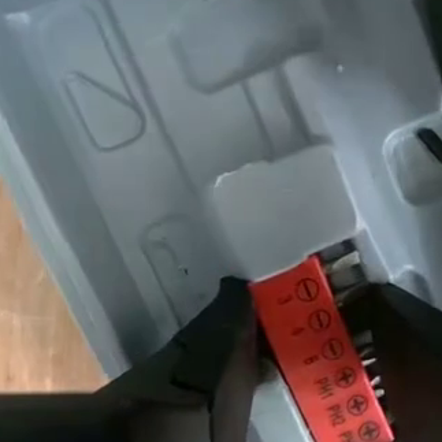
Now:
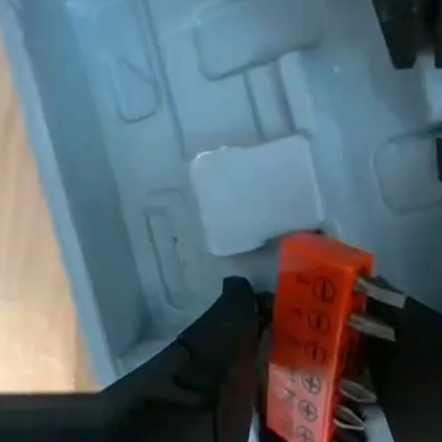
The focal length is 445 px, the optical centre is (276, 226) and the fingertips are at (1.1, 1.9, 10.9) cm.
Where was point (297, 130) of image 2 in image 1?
[315, 137]
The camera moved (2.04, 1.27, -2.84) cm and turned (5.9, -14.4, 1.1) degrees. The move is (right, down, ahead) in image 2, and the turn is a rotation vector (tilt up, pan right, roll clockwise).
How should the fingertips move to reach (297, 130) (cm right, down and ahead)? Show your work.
In image 1: (315, 137)
Lens distortion: small
With the camera's turn undone = (315, 137) rotated by (-5.9, 14.4, -1.1) degrees = (430, 179)
Shift in x = 430 - 297 = 133 px
Pixels from centre = 430 - 276 = 154 px
Depth = (focal length × move right - pixels from centre × move ahead) / shift = (445 × 2.04 - 154 × (-2.84)) / 133 = (907.8 - (-437.36)) / 133 = 1345.16 / 133 = 10.1 cm
Right of the camera = (x - centre x) × depth / focal length = (297 - 276) × 10.1 / 445 = 0.5 cm
Down from the camera = (y - centre y) × depth / focal length = (130 - 226) × 10.1 / 445 = -2.2 cm
Offset = (right, down, depth) - fingertips = (0.5, -2.2, 10.1) - (1.1, 1.9, 10.9) = (-0.6, -4.1, -0.8) cm
Is that point where the fingertips would close? no
